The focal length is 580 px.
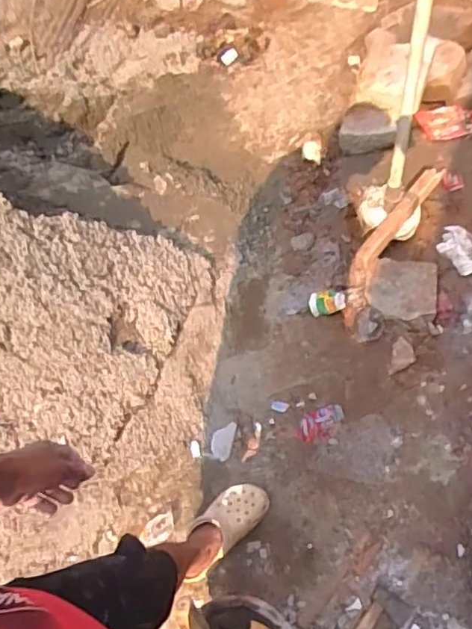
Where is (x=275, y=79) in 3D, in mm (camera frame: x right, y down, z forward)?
(133, -752, 1949)

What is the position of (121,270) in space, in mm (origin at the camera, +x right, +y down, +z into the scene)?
(-260, -97, 1377)

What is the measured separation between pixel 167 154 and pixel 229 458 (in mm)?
937

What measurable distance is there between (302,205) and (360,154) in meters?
0.249

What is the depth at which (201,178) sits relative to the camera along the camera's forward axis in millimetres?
1682

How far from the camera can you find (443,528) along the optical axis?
1257 mm

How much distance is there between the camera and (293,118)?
188.3 centimetres

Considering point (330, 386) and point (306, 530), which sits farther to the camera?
point (330, 386)

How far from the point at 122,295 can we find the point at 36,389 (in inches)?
11.22

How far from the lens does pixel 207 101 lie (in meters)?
1.897

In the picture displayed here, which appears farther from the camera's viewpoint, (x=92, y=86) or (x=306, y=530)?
(x=92, y=86)

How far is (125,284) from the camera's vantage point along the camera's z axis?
1.371m

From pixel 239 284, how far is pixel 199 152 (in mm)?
488

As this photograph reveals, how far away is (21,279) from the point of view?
120.7 centimetres

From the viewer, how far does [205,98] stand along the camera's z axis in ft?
6.237

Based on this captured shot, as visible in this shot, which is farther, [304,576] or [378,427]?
[378,427]

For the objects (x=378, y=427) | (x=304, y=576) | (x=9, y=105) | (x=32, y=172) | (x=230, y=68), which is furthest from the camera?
(x=230, y=68)

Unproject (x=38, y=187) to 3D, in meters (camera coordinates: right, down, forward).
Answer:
(-0.489, -0.311, 1.531)

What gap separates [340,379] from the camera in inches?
57.89

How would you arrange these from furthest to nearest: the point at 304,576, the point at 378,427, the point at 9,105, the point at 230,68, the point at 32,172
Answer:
the point at 230,68
the point at 9,105
the point at 32,172
the point at 378,427
the point at 304,576

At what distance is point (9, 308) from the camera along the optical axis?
1.181 meters

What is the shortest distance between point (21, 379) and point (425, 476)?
91.9 centimetres

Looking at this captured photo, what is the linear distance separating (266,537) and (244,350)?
0.472 m
